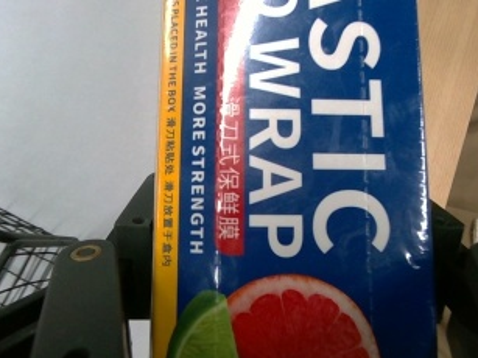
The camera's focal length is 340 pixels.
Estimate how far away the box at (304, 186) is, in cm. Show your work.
Real size ~ 5.6 cm
Edges: (156, 186), (425, 186)
Apparent size = 425 - 156 = 269 px
Depth = focal length * real size / apparent size = 340 * 5.6 / 269 = 7.1 cm
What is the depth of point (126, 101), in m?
0.20
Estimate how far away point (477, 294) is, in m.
0.06
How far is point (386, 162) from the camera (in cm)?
6.9
